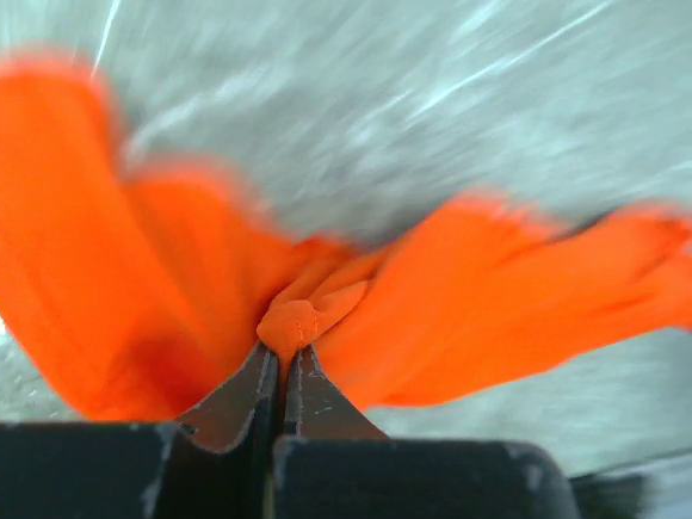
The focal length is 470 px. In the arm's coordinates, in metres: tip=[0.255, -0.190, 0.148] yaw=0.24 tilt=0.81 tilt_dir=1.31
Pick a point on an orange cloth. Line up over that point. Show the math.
Orange cloth: pixel (138, 285)
Spot straight below the gripper: (193, 279)
Gap right in the picture ≈ -0.029 m
Gap up in the picture ≈ -0.002 m
Picture right, in the arm's axes = (cos(yaw), sin(yaw)) = (cos(0.24), sin(0.24)) = (0.971, 0.238)
Picture up, in the arm's axes = (-sin(yaw), cos(yaw)) = (-0.238, 0.971)
Move = gap right * picture right + gap up * picture up = -0.029 * (0.971, 0.238) + (-0.002) * (-0.238, 0.971) = (-0.028, -0.009) m
New position = tip + move = (0.255, -0.190) + (-0.028, -0.009) = (0.227, -0.199) m
Distance to move = sqrt((-0.028)^2 + (-0.009)^2) = 0.029 m
Lined up before the move (within 0.02 m)? 0.029 >= 0.02, so no
